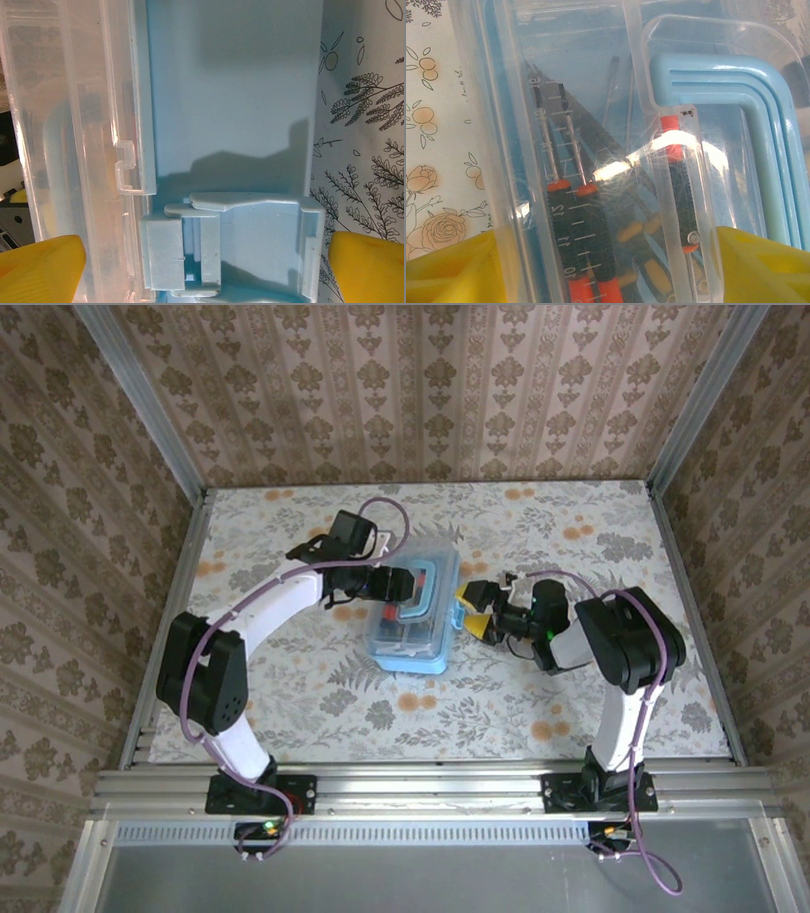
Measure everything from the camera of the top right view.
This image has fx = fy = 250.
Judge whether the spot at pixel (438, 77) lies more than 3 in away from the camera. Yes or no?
Yes
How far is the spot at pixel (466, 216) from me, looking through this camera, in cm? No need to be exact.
~18 cm
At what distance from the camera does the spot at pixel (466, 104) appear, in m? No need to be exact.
~0.18 m
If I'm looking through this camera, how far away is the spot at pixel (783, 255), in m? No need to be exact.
~0.07 m
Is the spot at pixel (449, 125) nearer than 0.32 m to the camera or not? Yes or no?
Yes
